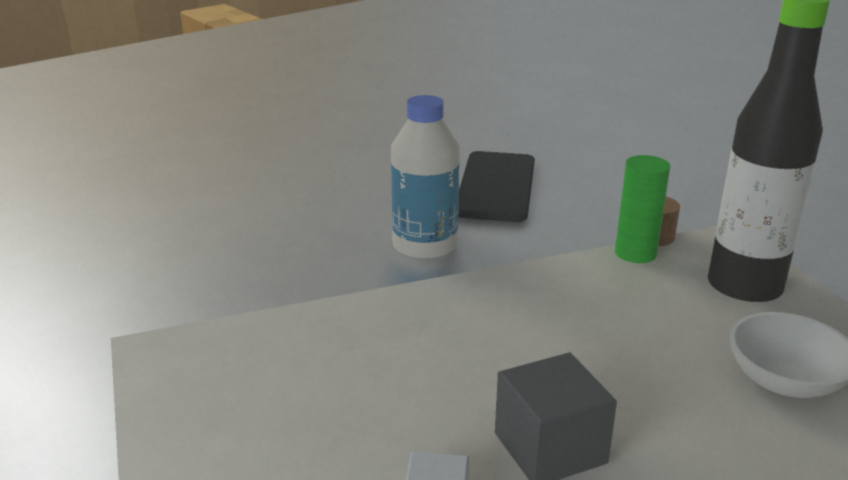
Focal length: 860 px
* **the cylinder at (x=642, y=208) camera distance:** 27.7 in.
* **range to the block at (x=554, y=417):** 19.0 in.
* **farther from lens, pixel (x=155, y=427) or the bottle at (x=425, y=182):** The bottle at (x=425, y=182).
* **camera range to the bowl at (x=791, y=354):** 24.0 in.
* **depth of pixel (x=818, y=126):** 24.2 in.
